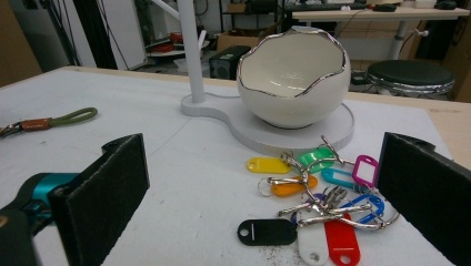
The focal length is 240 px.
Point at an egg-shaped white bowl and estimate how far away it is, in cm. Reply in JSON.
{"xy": [293, 70], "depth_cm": 33.5}
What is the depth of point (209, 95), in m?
0.40
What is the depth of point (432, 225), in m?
0.07
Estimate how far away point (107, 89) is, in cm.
48.5
